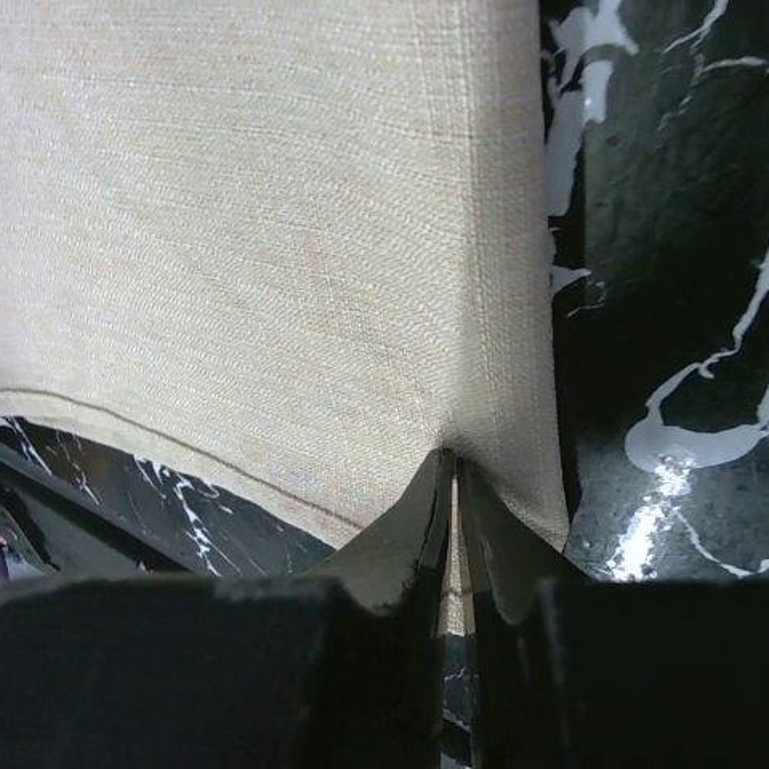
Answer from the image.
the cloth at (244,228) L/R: Left.
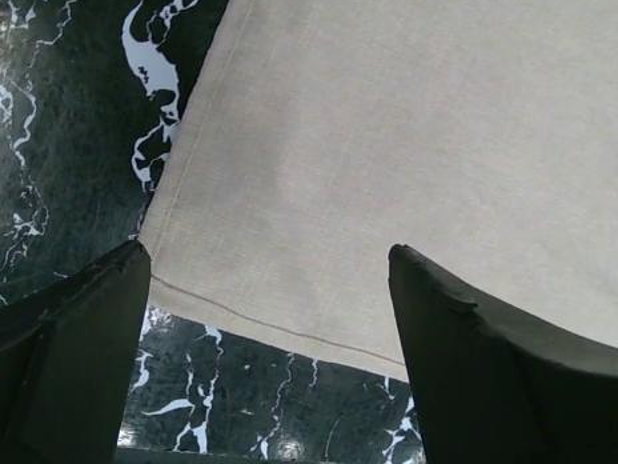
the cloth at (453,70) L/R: Right.
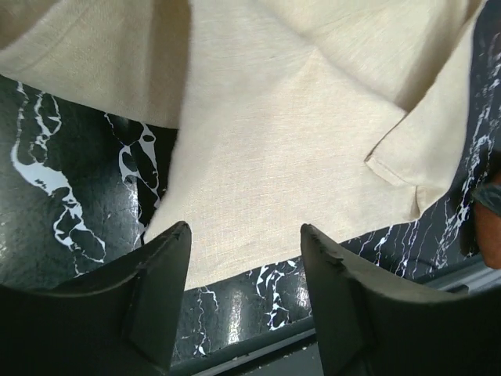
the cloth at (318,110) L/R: Right.
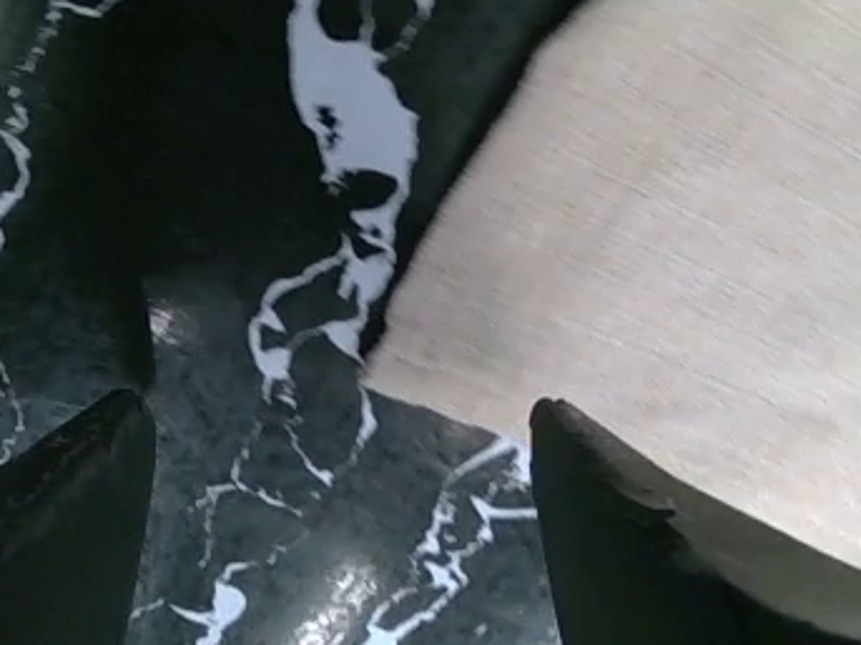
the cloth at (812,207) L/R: Right.
